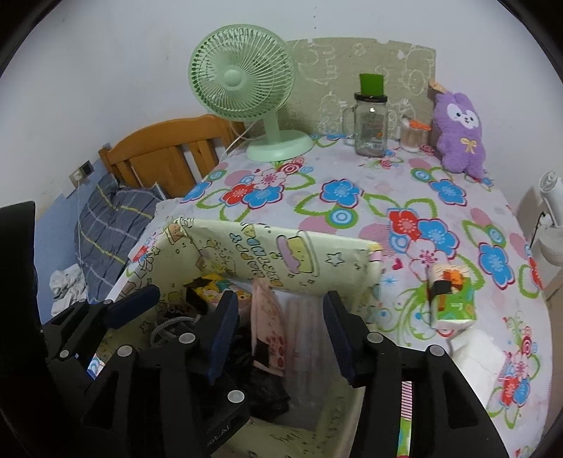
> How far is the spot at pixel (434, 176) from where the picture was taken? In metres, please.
0.352 metres
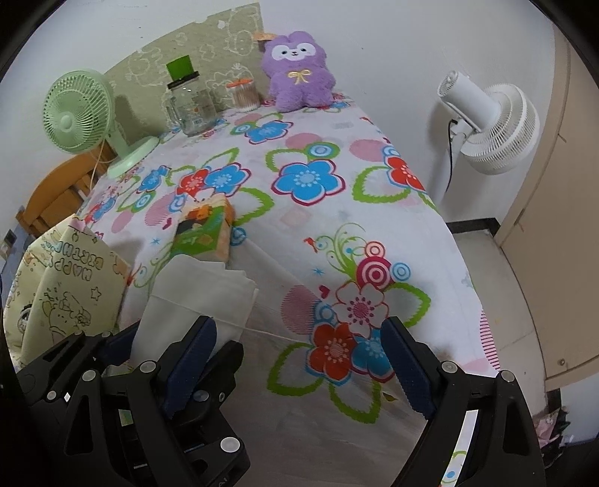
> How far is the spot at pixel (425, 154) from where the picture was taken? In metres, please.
0.641 metres
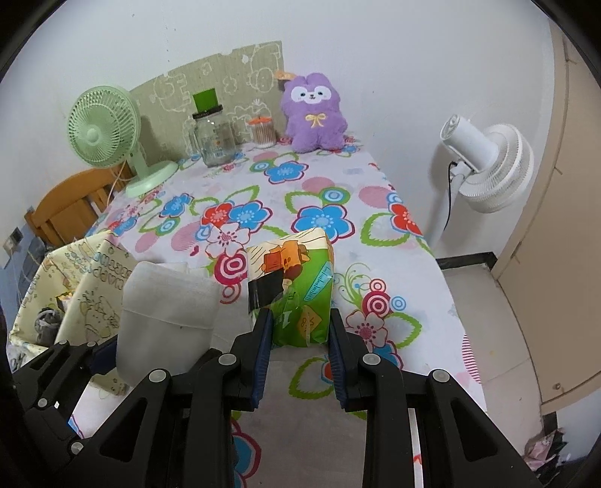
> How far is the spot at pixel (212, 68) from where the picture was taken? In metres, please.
0.425 metres
